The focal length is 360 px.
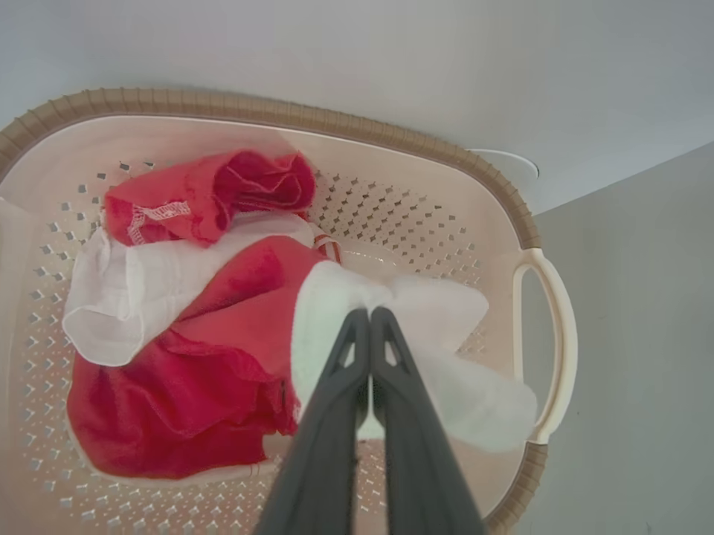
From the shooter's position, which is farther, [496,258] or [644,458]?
[644,458]

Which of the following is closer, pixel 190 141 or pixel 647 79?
pixel 647 79

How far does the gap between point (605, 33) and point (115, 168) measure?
251 millimetres

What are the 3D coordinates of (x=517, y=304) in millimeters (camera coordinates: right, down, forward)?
(105, 24, 230)

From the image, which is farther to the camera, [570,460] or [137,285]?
[570,460]

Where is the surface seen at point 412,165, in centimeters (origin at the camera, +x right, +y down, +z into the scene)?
(3.6, -6.7, 23.8)

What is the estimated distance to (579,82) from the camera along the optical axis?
161 millimetres

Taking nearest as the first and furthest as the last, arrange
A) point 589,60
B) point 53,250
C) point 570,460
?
1. point 589,60
2. point 53,250
3. point 570,460

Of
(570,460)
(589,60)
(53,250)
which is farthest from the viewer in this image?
(570,460)

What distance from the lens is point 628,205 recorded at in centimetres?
46.0

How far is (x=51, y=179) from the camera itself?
0.20m

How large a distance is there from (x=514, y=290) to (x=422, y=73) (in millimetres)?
141

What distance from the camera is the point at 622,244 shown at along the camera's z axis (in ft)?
1.49

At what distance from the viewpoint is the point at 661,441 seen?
0.44 metres

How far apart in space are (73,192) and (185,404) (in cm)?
13.7

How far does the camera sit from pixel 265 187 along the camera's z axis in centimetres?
22.8

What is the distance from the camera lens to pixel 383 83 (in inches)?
7.56

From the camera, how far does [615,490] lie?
40.7 cm

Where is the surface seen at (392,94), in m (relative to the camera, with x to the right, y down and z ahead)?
(0.019, -0.094, 0.199)

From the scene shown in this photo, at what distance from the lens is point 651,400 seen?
0.44 metres

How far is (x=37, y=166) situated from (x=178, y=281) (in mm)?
90

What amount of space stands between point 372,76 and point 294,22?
45mm

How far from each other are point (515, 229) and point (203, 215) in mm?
186
